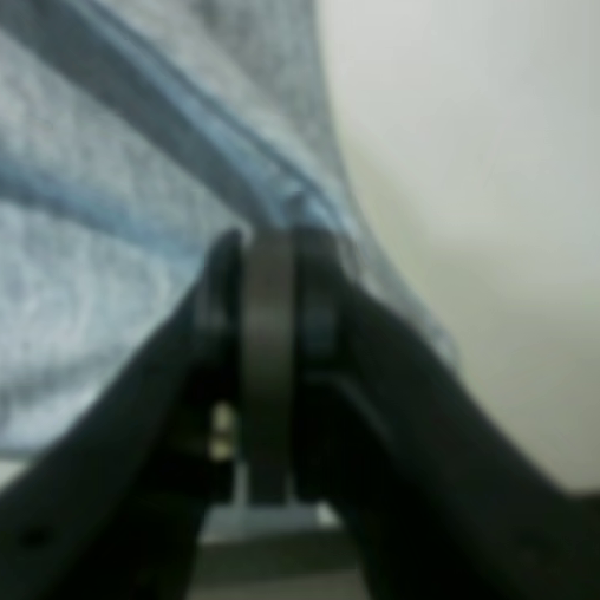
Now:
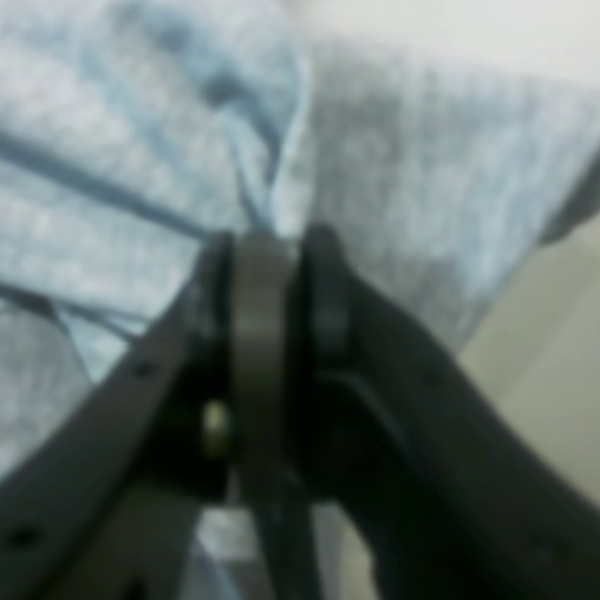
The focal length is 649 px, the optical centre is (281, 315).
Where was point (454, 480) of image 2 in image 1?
on the gripper
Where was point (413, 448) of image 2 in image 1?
on the gripper
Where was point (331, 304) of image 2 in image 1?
on the gripper
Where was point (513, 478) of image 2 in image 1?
on the gripper
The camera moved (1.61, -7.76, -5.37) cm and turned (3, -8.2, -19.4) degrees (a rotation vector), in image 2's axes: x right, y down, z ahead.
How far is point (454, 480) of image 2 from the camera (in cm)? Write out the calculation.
In image 1: it moves with the camera, so can't triangulate
Depth by eye ≈ 6.4 cm
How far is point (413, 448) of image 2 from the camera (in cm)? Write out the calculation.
In image 1: it moves with the camera, so can't triangulate
Depth by eye ≈ 7.0 cm
